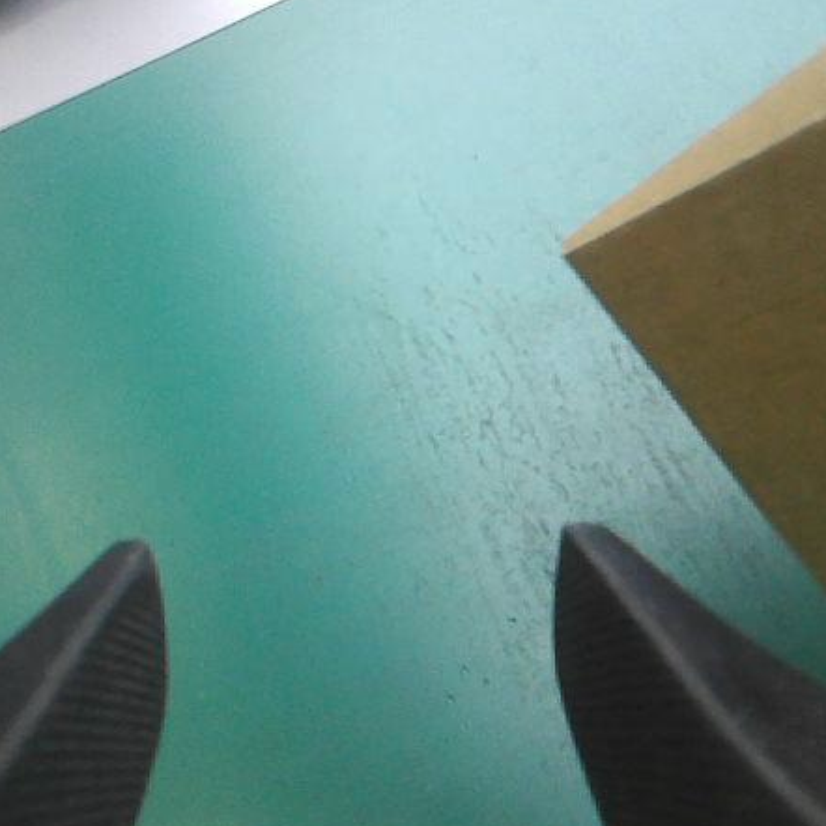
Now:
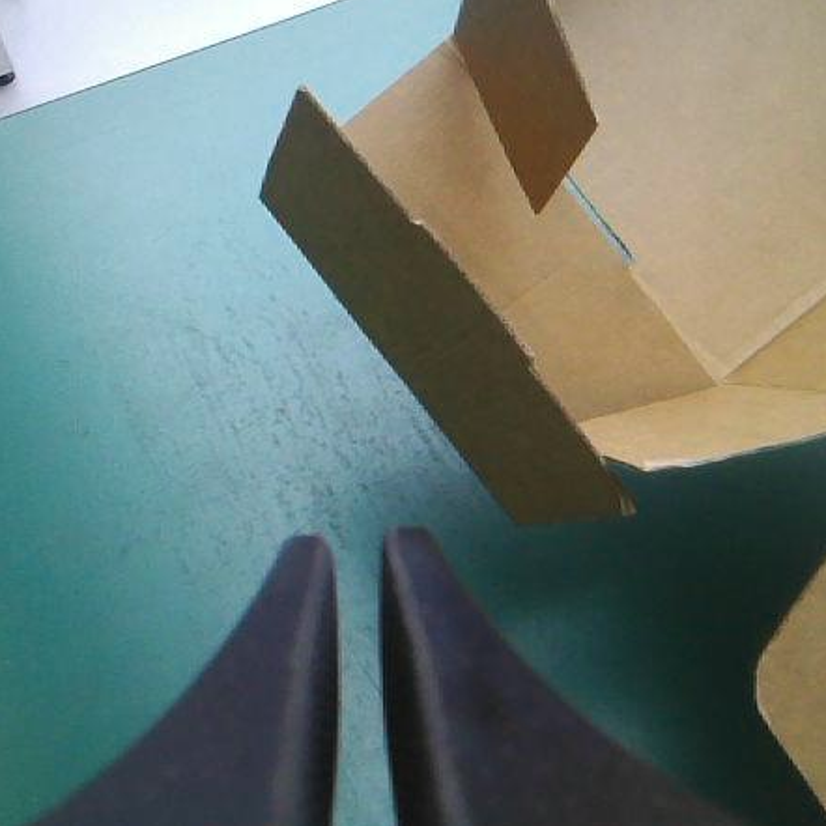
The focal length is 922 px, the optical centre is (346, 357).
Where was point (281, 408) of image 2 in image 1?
[487, 419]
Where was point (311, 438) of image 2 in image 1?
[521, 459]
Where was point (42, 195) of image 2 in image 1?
[221, 145]
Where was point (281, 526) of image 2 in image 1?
[487, 566]
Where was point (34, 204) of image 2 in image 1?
[214, 157]
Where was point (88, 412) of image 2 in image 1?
[276, 412]
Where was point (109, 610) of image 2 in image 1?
[303, 647]
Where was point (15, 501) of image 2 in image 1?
[205, 513]
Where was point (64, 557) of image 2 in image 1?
[256, 582]
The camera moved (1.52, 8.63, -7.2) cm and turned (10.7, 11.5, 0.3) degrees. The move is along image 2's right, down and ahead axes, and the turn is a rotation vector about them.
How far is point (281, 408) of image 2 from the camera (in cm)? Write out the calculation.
Same point in image 1: (487, 419)
Lens distortion: small
Without the rotation = (487, 419) rotated by (-10.7, -11.5, -0.3) degrees = (303, 595)
Disparity in y = 595 - 408 = 187 px
Pixels from centre = 595 - 357 = 238 px
Depth = (focal length * move down - pixels from centre * move ahead) / disparity = (922 * 8.63 - 238 * (-7.2)) / 187 = (7956.86 - (-1713.6)) / 187 = 9670.46 / 187 = 51.7 cm
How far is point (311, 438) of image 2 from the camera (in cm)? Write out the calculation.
Same point in image 1: (521, 459)
Lens distortion: small
Without the rotation = (521, 459) rotated by (-10.7, -11.5, -0.3) degrees = (337, 636)
Disparity in y = 636 - 438 = 198 px
Pixels from centre = 636 - 357 = 279 px
Depth = (focal length * move down - pixels from centre * move ahead) / disparity = (922 * 8.63 - 279 * (-7.2)) / 198 = (7956.86 - (-2008.8)) / 198 = 9965.66 / 198 = 50.3 cm
